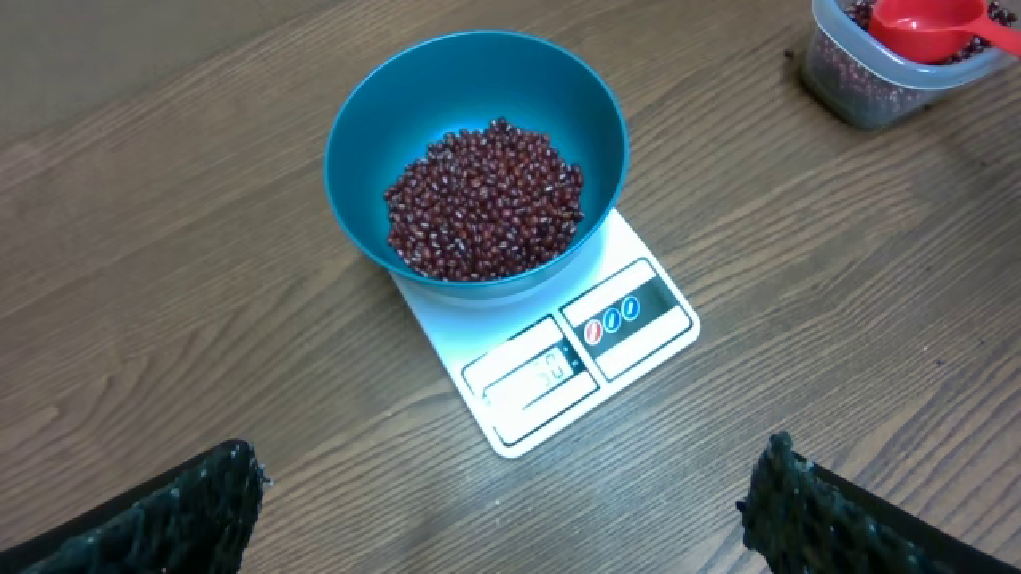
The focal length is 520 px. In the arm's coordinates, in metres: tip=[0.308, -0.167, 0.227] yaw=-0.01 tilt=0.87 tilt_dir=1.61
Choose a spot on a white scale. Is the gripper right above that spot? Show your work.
White scale: pixel (544, 349)
Spot straight below the gripper: (532, 502)
Offset right in the picture ≈ 0.008 m
Offset up in the picture ≈ 0.088 m
Picture right, in the arm's axes = (cos(yaw), sin(yaw)) = (cos(-0.01), sin(-0.01)) = (1.000, -0.010)
Picture up, in the arm's axes = (-sin(yaw), cos(yaw)) = (0.010, 1.000)
Move = offset right × picture right + offset up × picture up = 0.008 × (1.000, -0.010) + 0.088 × (0.010, 1.000) = (0.009, 0.088) m
Goal = tip + move = (0.308, -0.167) + (0.009, 0.088) = (0.317, -0.079) m
Length of the move = √(0.009² + 0.088²) = 0.088 m
Lined up (within 0.02 m)? 0.088 ≥ 0.02, so no
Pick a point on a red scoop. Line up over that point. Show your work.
Red scoop: pixel (922, 29)
Spot straight below the gripper: (532, 502)
Offset right in the picture ≈ 0.266 m
Offset up in the picture ≈ 0.294 m
Picture right, in the arm's axes = (cos(yaw), sin(yaw)) = (cos(-0.01), sin(-0.01)) = (1.000, -0.010)
Picture up, in the arm's axes = (-sin(yaw), cos(yaw)) = (0.010, 1.000)
Move = offset right × picture right + offset up × picture up = 0.266 × (1.000, -0.010) + 0.294 × (0.010, 1.000) = (0.269, 0.291) m
Goal = tip + move = (0.308, -0.167) + (0.269, 0.291) = (0.577, 0.124) m
Length of the move = √(0.269² + 0.291²) = 0.396 m
Lined up before moving (within 0.02 m)? 0.396 ≥ 0.02, so no
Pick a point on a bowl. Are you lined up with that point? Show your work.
Bowl: pixel (476, 77)
Spot straight below the gripper: (532, 502)
Offset right in the picture ≈ -0.034 m
Offset up in the picture ≈ 0.255 m
Picture right, in the arm's axes = (cos(yaw), sin(yaw)) = (cos(-0.01), sin(-0.01)) = (1.000, -0.010)
Picture up, in the arm's axes = (-sin(yaw), cos(yaw)) = (0.010, 1.000)
Move = offset right × picture right + offset up × picture up = -0.034 × (1.000, -0.010) + 0.255 × (0.010, 1.000) = (-0.031, 0.255) m
Goal = tip + move = (0.308, -0.167) + (-0.031, 0.255) = (0.277, 0.088) m
Length of the move = √((-0.031)² + 0.255²) = 0.257 m
Lined up (within 0.02 m)? 0.257 ≥ 0.02, so no
